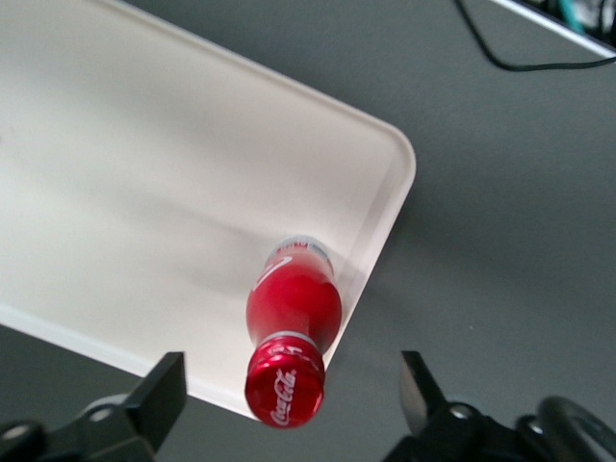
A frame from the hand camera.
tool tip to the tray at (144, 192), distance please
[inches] 7.9
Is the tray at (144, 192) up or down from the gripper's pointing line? up
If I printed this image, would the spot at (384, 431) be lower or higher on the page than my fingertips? lower
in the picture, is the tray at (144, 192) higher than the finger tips yes
